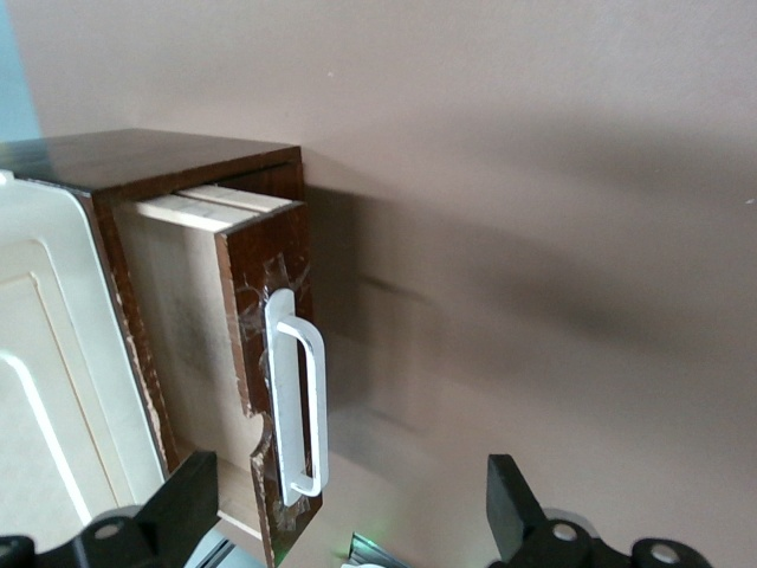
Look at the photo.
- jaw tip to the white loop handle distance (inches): 8
